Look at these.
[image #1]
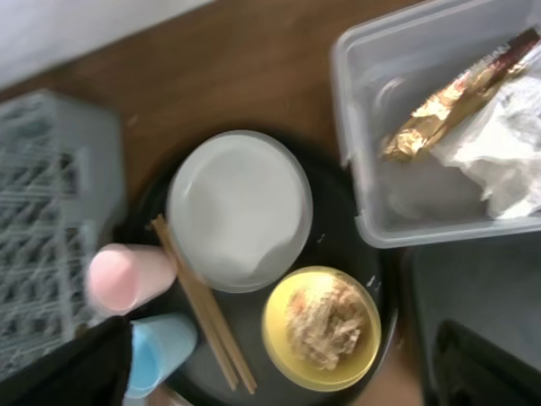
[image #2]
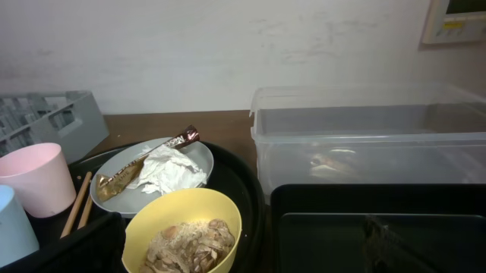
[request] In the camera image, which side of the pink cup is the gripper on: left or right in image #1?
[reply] right
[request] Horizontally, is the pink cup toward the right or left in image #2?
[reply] left
